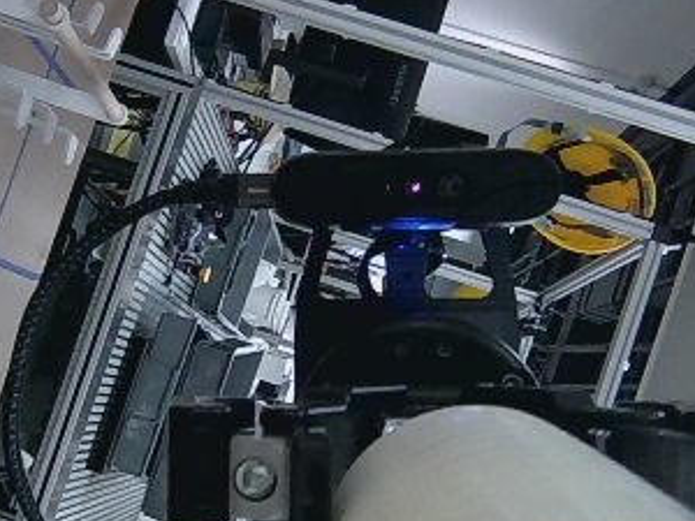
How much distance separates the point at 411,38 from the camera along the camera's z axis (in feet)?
4.843

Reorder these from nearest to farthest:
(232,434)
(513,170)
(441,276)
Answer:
(232,434) → (513,170) → (441,276)

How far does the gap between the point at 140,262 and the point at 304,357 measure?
1.759 meters

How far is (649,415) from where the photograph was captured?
9.56 inches

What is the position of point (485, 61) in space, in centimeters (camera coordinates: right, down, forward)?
(17.9, -26.1, 147.6)

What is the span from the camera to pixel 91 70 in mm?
836

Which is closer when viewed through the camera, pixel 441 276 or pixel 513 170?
pixel 513 170

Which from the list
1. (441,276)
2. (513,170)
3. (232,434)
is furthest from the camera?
(441,276)

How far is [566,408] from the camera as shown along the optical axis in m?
0.244

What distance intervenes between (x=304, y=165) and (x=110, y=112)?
2.089 feet

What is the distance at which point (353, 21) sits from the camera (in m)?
1.475

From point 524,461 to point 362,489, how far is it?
35 millimetres

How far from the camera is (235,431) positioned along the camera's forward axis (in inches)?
9.32

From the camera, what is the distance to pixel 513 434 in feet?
0.627

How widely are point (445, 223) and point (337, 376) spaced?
0.060 m

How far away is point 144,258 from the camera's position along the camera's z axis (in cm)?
205.8

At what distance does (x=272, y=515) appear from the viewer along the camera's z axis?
222 millimetres

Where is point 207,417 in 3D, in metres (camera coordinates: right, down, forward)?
(-0.031, 0.035, 0.238)

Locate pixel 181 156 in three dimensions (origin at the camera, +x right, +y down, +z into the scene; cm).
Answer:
(-31.9, -20.1, 207.7)

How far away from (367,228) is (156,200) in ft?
0.251

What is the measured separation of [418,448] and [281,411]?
0.247 ft

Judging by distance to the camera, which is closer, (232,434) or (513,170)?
(232,434)

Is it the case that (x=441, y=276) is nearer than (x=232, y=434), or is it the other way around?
(x=232, y=434)
